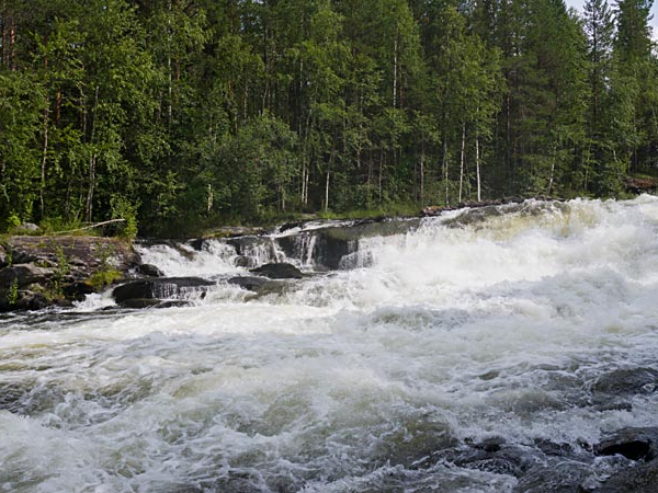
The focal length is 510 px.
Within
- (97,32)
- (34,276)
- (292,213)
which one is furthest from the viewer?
(292,213)

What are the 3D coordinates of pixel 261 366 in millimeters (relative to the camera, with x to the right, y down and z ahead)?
(-923, 1639, 6927)

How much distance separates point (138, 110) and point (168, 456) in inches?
745

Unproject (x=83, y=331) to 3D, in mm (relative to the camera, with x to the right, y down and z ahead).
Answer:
(-4592, 1592, 9383)

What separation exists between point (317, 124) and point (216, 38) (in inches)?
285

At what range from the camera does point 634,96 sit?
33.0m

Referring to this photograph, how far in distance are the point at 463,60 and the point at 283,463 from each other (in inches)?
1166

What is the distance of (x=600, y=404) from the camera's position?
5.45 m

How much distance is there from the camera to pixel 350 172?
32291mm

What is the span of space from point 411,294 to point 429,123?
20.8m

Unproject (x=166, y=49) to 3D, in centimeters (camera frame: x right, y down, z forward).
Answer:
(-741, -895, 2293)

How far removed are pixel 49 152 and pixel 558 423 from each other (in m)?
18.3

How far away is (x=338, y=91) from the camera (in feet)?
93.8

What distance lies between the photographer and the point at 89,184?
1907cm

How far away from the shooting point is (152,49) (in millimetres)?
22722

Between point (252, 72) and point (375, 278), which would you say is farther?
point (252, 72)

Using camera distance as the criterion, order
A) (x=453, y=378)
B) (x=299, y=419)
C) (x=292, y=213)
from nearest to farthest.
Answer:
(x=299, y=419)
(x=453, y=378)
(x=292, y=213)

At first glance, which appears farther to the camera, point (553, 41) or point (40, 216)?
point (553, 41)

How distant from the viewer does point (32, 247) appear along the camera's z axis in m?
12.9

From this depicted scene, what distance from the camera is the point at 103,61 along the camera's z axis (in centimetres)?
1910

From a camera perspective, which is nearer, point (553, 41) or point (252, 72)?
point (252, 72)

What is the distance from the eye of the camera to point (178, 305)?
38.7ft

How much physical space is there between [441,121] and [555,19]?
45.6 ft
